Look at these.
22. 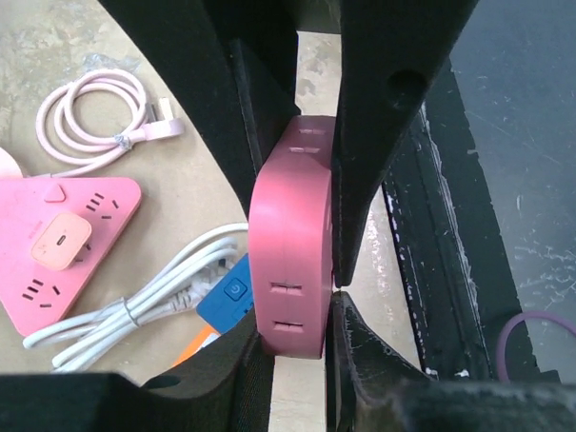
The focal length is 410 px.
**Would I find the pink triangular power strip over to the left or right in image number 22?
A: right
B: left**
B

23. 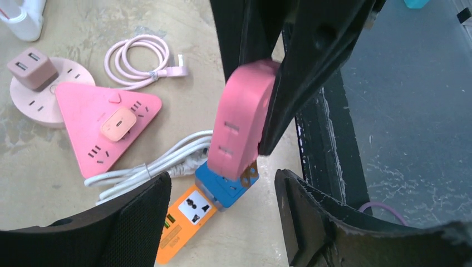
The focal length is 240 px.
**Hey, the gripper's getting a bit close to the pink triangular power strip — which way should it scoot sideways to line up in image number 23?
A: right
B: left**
B

